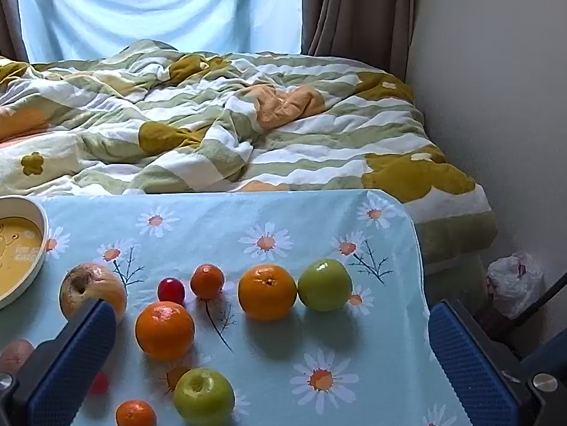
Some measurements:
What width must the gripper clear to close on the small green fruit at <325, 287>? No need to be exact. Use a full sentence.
The real-world width of the small green fruit at <325, 287> is close to 5 cm.
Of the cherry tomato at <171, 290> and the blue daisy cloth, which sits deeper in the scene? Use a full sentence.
As for the cherry tomato at <171, 290> and the blue daisy cloth, the farther away is the cherry tomato.
